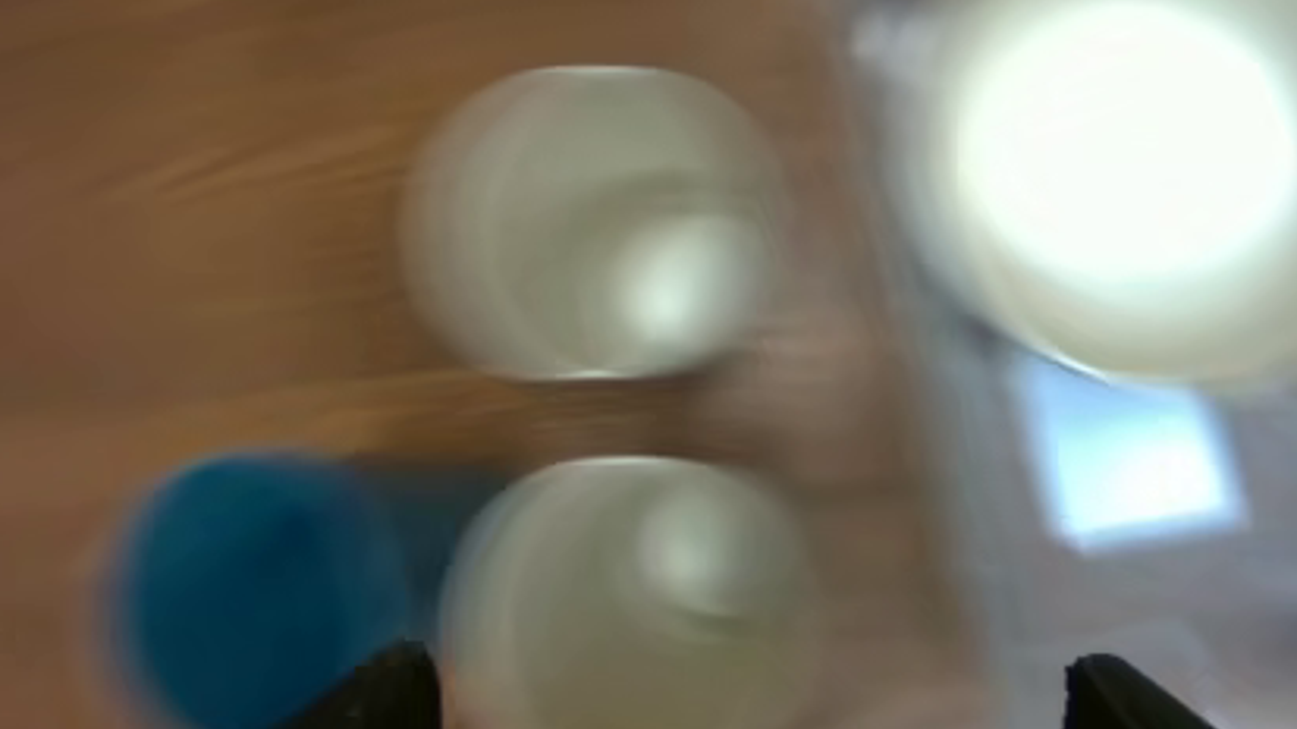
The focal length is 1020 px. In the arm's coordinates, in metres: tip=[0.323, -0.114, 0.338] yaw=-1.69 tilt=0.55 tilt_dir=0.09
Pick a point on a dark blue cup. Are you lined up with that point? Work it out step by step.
Dark blue cup: pixel (224, 623)
Spot straight below the gripper: (860, 477)
Offset right in the image: about -0.207 m
Offset up in the image: about -0.045 m
Image right, in the arm's axes = (cos(yaw), sin(yaw)) = (cos(-1.69), sin(-1.69)) = (-0.119, -0.993)
Image up, in the arm's axes = (-sin(yaw), cos(yaw)) = (0.993, -0.119)
Move = offset right * image right + offset up * image up = -0.207 * (-0.119, -0.993) + (-0.045) * (0.993, -0.119) = (-0.020, 0.211) m
Goal = tip + move = (0.323, -0.114) + (-0.020, 0.211) = (0.303, 0.097) m
Length of the move = sqrt((-0.020)^2 + 0.211^2) = 0.212 m
Lined up (within 0.02 m)? 0.212 >= 0.02, so no
